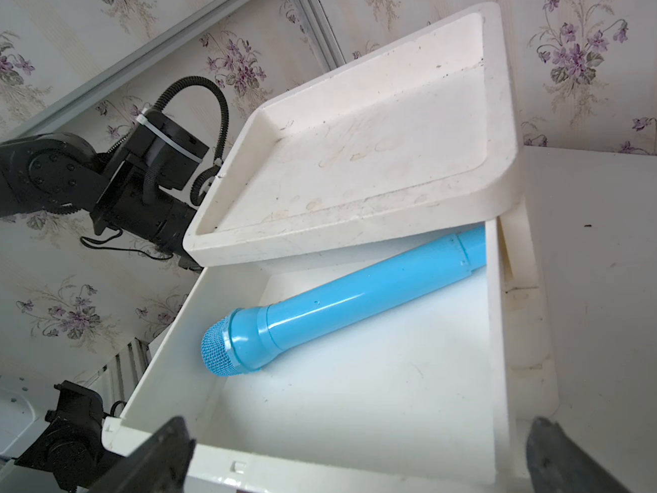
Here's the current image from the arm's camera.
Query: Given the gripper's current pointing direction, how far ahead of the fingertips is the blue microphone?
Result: 5.4 inches
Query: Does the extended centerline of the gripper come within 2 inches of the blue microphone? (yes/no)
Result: No
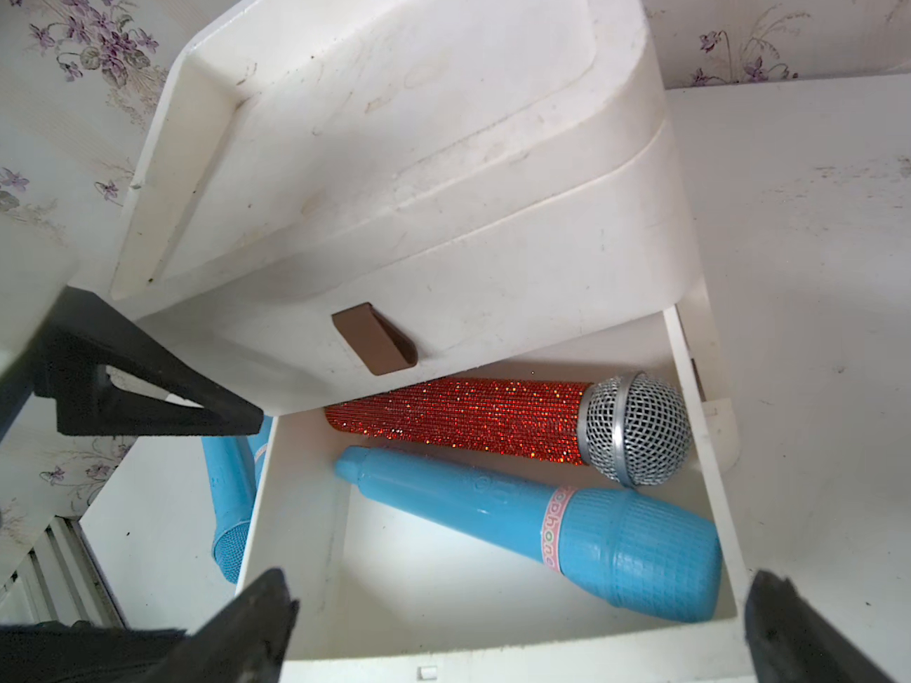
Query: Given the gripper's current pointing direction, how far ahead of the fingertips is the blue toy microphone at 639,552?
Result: 3.1 inches
